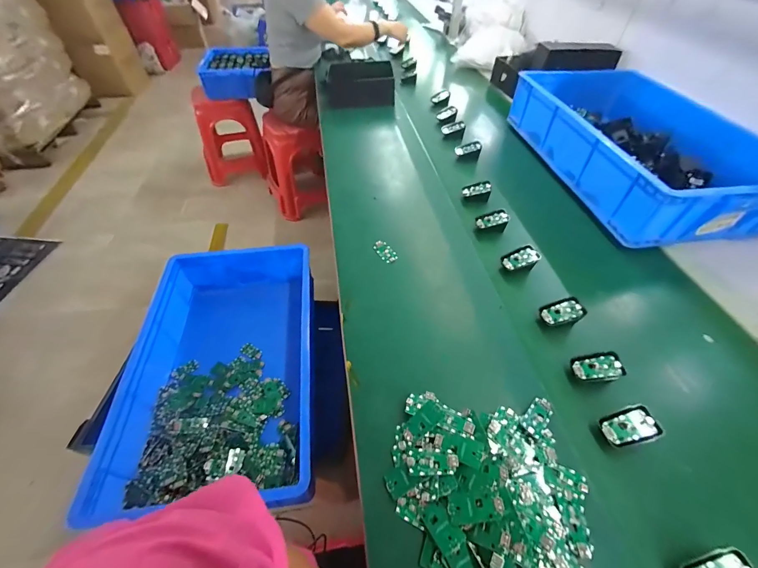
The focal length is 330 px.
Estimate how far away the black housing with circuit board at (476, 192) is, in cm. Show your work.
Edge pixels: (461, 190), (491, 190)
True size ~ 7.5 cm
Size in pixels = 491 - 461 = 30 px
Distance = focal length * true size / size in pixels = 330 * 7.5 / 30 = 82.5 cm
